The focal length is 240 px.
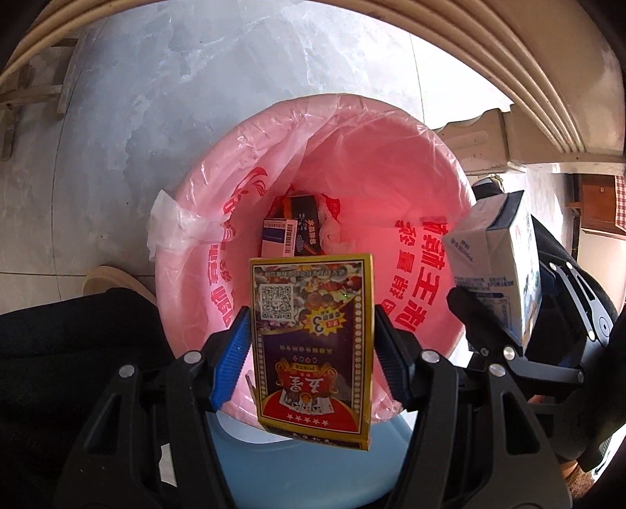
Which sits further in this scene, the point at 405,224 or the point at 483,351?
the point at 405,224

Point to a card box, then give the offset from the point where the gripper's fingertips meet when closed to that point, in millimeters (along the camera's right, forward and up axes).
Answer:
[313, 344], offset (0, -30, -6)

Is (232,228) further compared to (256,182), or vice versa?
(232,228)

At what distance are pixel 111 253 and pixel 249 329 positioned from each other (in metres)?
0.376

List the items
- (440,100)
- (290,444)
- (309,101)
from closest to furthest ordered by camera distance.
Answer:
(309,101)
(290,444)
(440,100)

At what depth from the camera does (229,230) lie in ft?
0.744

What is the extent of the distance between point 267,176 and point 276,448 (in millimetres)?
305

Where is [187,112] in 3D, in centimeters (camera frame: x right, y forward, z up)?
(-21.2, 31.6, 23.5)

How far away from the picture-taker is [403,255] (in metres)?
0.276

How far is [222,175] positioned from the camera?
4.63 inches

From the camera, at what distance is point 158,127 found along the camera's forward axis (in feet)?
0.997

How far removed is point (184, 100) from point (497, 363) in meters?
0.494

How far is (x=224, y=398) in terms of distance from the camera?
0.235 ft

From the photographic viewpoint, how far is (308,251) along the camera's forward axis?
1.235 feet

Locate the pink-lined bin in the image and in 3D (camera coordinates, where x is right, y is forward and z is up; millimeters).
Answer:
[218, 156], at (-47, 107, 48)

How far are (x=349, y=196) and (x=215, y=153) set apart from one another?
0.706 ft

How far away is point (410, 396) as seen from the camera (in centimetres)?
6.2

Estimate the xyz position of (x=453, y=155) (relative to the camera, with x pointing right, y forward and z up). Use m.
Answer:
(0.112, 0.158, 0.077)

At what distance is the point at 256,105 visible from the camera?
1.157 feet
